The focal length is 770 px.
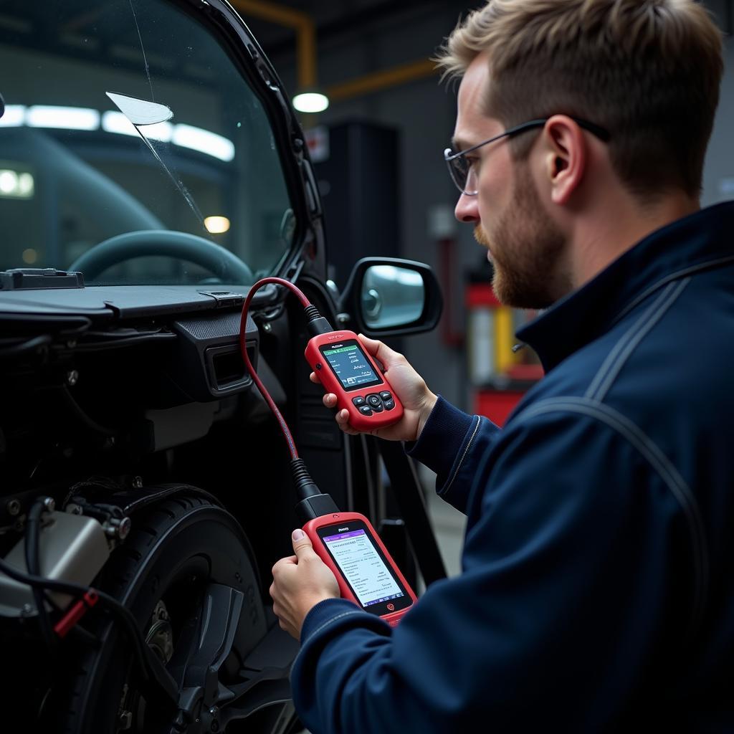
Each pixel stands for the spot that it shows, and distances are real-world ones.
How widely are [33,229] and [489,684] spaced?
1.45 metres

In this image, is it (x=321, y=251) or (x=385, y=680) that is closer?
(x=385, y=680)

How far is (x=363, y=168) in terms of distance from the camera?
578cm

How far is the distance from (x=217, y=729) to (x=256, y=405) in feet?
1.77

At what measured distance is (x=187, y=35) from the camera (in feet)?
4.61

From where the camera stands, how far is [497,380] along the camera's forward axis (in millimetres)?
4926

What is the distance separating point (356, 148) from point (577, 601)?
5396 millimetres

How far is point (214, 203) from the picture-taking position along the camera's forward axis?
157cm

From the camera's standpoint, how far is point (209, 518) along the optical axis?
1160 mm

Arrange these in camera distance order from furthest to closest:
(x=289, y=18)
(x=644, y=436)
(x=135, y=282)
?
(x=289, y=18), (x=135, y=282), (x=644, y=436)

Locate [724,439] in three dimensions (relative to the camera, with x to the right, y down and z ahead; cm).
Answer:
(30, 6, 66)

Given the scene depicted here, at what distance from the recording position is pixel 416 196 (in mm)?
6457

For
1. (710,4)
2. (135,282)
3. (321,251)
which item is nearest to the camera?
(135,282)

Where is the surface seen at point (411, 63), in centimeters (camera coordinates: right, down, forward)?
(37, -251, 636)

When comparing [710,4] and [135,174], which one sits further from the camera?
[710,4]

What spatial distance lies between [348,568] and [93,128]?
0.88 m

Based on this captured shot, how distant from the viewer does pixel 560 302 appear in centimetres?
82

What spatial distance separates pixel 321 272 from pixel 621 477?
1077 mm

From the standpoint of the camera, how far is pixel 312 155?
599 centimetres

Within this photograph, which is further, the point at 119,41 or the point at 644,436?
the point at 119,41

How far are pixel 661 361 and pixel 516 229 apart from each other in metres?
0.28

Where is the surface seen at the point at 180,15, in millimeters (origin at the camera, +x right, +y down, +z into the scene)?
(-333, -629, 1375)

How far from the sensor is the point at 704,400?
2.19 feet
